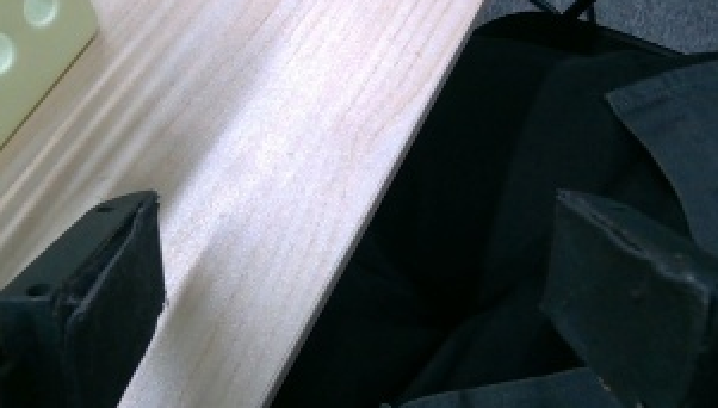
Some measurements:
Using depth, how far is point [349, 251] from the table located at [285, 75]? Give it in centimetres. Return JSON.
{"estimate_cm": 4.9}
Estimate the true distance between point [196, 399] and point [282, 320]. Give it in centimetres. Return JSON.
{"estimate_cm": 2.3}
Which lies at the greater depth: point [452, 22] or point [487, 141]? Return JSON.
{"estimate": "point [487, 141]"}
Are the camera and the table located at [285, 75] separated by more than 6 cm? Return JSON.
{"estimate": true}
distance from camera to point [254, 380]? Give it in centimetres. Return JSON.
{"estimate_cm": 10.5}
